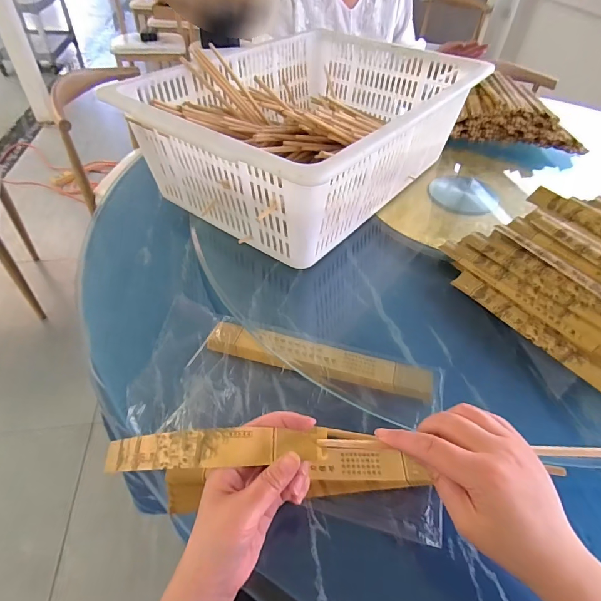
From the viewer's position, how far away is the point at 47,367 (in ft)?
4.285

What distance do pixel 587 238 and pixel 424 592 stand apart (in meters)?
0.438

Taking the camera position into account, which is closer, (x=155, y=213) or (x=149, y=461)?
(x=149, y=461)

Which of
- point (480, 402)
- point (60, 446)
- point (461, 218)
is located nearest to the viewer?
point (480, 402)

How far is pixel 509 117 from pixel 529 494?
2.326 feet

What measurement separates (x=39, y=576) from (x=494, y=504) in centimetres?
108.0

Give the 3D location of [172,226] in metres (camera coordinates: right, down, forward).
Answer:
(-0.214, -0.124, 0.642)

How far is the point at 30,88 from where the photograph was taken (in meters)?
1.702

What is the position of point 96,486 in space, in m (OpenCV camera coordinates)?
(-0.538, 0.491, 1.012)

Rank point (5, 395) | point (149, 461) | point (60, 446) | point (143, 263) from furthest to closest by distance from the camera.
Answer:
point (5, 395), point (60, 446), point (143, 263), point (149, 461)

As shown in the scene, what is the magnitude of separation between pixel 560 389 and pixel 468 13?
2.074 meters

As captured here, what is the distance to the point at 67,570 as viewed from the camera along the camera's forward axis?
899mm

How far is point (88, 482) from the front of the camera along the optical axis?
1008 millimetres

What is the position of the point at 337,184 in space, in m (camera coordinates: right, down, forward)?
(0.042, -0.132, 0.440)

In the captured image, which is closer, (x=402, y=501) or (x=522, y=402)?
(x=402, y=501)

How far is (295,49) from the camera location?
713 millimetres

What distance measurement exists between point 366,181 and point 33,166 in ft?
5.885

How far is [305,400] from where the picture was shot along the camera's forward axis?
1.394ft

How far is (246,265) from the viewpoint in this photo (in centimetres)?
57.5

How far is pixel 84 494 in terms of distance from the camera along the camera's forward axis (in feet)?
3.260

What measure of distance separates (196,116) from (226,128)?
0.046 meters

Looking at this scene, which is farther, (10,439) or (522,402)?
(10,439)

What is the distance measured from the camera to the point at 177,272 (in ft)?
1.821
